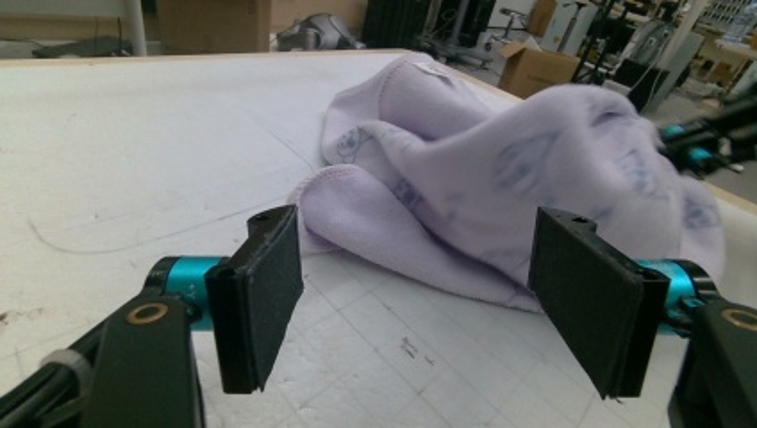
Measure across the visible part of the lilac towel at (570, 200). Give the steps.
Actual size ~ 23.1 cm
Endpoints: (323, 154), (720, 228)
Size in the image = sqrt((720 - 323)**2 + (228 - 154)**2) = 404 px
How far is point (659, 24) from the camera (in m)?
2.893
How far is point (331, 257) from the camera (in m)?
0.192
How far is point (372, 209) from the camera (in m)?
0.193
